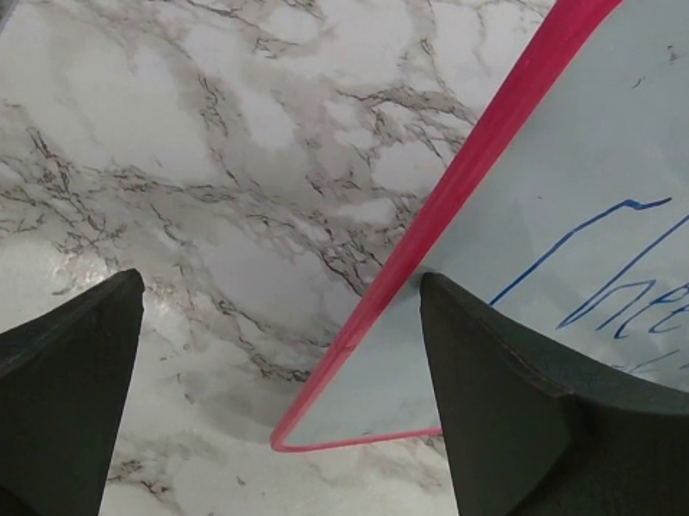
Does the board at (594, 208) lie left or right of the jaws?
right
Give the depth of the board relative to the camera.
Maybe 133 mm.
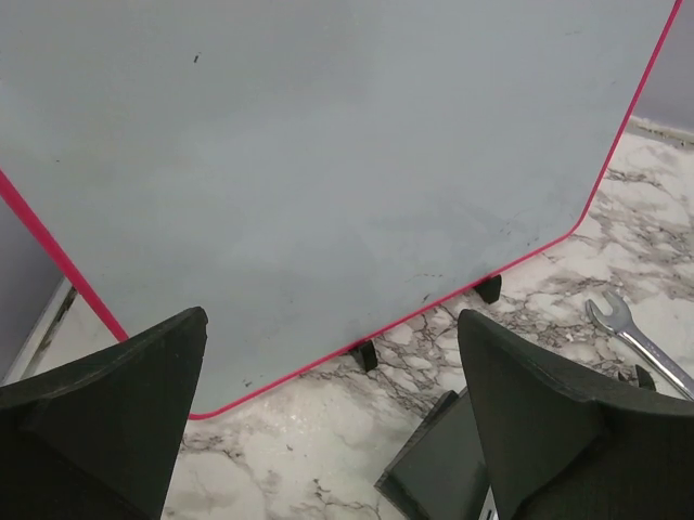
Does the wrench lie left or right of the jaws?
right
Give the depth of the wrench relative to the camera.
Maybe 425 mm.
